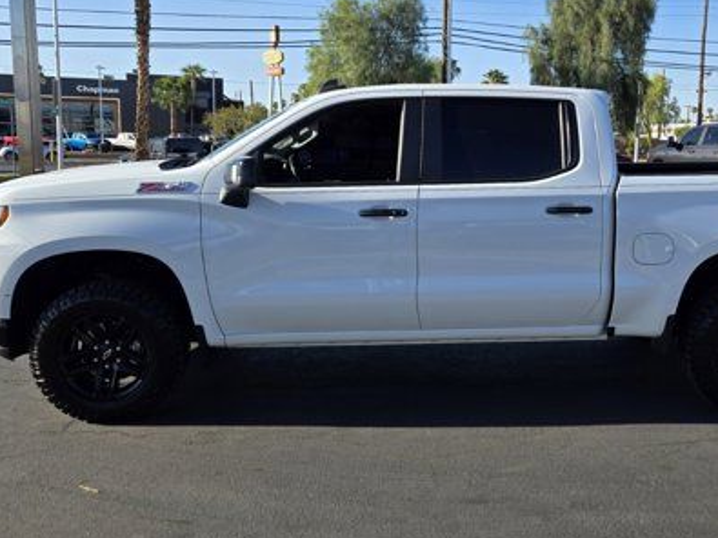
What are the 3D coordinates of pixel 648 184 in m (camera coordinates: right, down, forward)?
(1.70, -0.50, 4.79)

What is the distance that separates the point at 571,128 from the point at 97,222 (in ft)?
9.23

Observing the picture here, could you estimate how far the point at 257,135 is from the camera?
4993mm

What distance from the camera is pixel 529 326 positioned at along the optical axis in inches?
197

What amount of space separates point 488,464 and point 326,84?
2.61 metres

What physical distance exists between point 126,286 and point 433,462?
207cm

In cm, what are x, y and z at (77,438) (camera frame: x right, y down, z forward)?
(-158, 96, 497)

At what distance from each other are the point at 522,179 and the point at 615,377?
73.2 inches

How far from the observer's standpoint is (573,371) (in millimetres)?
6044

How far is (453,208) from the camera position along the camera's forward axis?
4804 millimetres

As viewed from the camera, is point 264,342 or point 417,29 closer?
point 264,342

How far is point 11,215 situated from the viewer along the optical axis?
16.3 ft

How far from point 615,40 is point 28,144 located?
36.2 m

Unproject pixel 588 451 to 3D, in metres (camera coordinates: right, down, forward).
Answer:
(1.26, 1.00, 4.51)

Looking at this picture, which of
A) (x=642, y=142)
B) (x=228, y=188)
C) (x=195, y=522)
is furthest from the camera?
(x=642, y=142)

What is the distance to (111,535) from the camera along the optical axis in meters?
3.75

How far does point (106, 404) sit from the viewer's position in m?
5.13

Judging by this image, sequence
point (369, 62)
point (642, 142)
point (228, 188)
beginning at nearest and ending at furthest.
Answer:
1. point (228, 188)
2. point (369, 62)
3. point (642, 142)

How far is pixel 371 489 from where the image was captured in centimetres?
411

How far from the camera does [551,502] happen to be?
3.90m

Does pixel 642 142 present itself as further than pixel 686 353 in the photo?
Yes

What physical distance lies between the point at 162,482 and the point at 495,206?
2.31m
